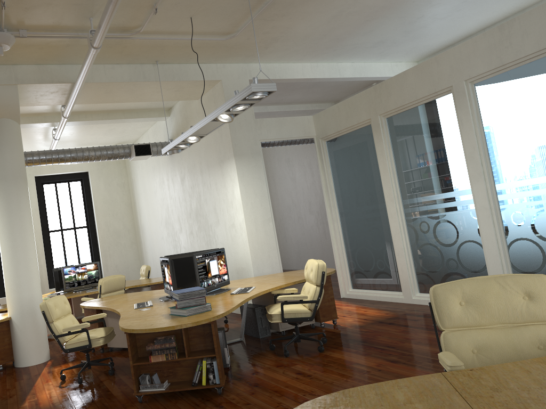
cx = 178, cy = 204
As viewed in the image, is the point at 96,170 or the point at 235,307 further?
the point at 96,170

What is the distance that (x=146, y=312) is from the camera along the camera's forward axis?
17.5ft

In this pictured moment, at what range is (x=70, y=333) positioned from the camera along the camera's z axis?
5587mm

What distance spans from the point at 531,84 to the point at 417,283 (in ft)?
10.3

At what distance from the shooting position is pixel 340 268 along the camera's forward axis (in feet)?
28.2

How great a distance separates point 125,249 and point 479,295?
12.2 meters

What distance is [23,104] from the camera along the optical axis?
26.2 ft

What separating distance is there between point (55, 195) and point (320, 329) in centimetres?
1710

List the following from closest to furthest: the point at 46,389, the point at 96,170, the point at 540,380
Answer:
the point at 540,380, the point at 46,389, the point at 96,170

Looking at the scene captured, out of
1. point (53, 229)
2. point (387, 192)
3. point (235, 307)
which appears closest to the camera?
point (235, 307)

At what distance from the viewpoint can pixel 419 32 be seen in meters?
8.25

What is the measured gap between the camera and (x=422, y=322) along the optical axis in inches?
234

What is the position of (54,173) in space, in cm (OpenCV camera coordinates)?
(-364, -92, 1390)

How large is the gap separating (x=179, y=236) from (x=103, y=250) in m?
3.85

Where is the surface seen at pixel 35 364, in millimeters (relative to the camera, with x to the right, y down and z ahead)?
(-2085, 2343, 6916)

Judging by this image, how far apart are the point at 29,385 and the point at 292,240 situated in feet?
35.2

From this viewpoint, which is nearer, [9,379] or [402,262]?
[9,379]

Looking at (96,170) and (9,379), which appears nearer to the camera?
(9,379)

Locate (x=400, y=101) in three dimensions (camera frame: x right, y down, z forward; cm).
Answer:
(327, -152, 696)

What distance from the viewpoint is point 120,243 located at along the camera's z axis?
14.3 metres

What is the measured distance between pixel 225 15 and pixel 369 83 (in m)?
5.95

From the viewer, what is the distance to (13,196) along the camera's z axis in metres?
7.09

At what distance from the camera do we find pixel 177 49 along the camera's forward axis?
7.40 metres
